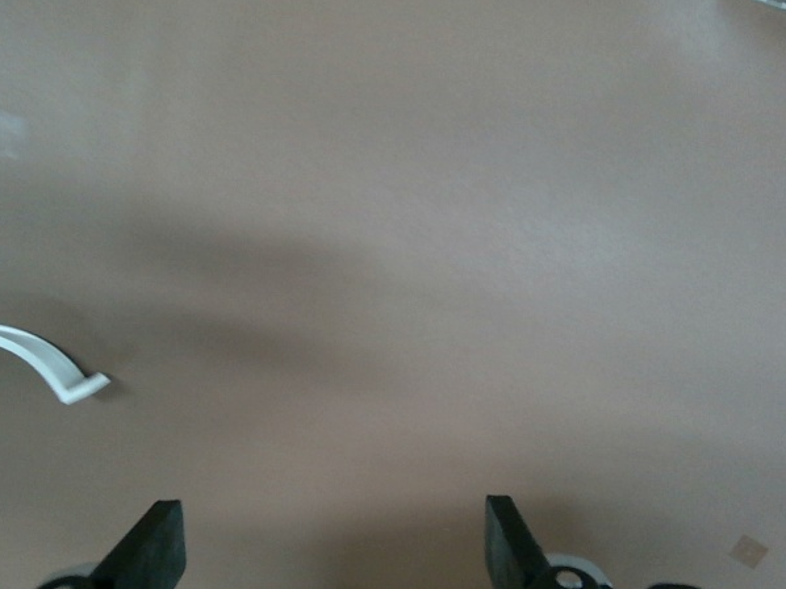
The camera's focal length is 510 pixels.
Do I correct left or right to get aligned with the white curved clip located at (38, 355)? It's left for the white curved clip located at (38, 355).
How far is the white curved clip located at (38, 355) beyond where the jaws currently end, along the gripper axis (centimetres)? Close to 21.4 centimetres.
